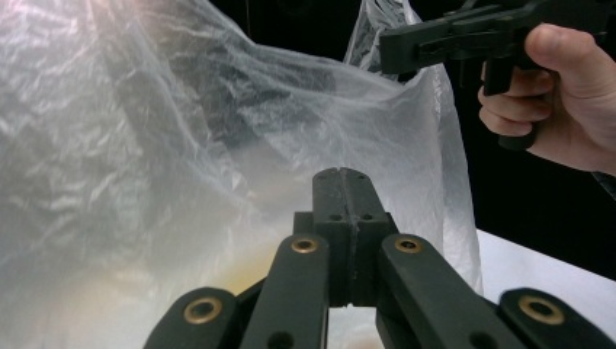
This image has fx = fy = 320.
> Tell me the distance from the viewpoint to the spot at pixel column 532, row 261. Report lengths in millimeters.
Its depth is about 480 mm.
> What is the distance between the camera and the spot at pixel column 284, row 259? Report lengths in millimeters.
About 66 mm.
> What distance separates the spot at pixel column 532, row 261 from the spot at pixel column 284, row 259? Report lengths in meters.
Somewhere around 0.556 m.
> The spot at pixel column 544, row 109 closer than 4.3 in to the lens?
Nope
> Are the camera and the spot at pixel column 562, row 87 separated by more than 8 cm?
Yep
